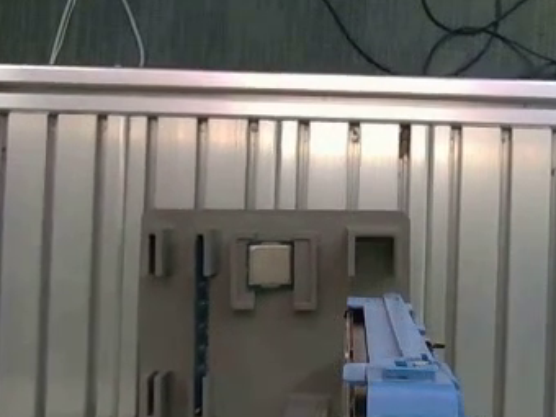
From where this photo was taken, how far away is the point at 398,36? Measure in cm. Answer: Depth: 134.0 centimetres.
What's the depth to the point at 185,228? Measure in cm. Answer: Close to 51.2 centimetres.
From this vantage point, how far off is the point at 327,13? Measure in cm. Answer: About 135.9 centimetres from the camera.
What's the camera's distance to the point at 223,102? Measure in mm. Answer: Its depth is about 521 millimetres.
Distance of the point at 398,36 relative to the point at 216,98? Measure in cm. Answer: roughly 90.9 centimetres
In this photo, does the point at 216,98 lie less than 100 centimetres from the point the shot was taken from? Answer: Yes
